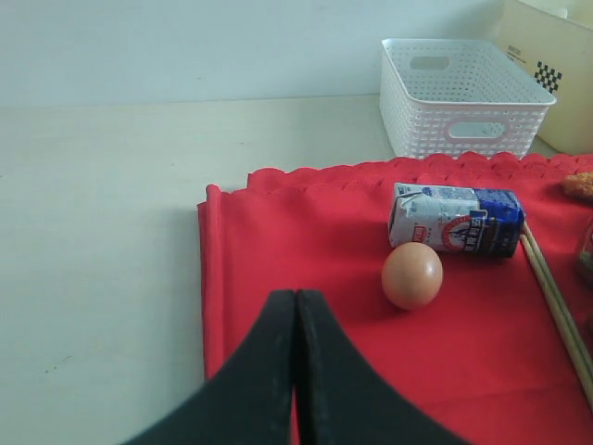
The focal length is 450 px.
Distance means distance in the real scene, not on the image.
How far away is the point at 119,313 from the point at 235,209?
137 millimetres

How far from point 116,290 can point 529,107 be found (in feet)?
1.37

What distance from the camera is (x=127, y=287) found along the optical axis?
1.196 ft

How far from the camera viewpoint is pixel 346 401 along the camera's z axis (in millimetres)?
69

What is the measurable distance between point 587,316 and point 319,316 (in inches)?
12.81

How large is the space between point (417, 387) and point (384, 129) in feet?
1.21

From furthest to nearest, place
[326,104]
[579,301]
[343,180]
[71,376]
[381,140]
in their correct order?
1. [326,104]
2. [381,140]
3. [343,180]
4. [579,301]
5. [71,376]

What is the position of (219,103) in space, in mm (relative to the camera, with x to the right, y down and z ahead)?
(-108, -140, 651)

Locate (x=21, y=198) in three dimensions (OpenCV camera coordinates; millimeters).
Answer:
(-272, -3, 458)

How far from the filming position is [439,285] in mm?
333

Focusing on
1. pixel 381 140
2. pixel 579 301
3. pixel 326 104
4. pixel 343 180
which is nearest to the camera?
pixel 579 301

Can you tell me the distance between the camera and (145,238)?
0.41 m

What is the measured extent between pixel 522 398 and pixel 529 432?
2.2 centimetres

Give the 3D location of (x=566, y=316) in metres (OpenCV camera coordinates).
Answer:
(0.198, 0.083, 0.336)

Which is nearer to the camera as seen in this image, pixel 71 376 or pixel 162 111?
pixel 71 376

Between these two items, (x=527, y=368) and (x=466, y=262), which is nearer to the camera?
(x=527, y=368)

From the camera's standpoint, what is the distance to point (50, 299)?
0.35 metres

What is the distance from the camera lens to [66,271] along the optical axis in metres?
0.38

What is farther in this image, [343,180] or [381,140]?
[381,140]

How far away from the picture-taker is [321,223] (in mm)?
421

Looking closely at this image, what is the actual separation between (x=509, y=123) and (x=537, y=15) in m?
0.16

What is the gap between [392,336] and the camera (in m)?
0.33

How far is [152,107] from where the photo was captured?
2.090ft
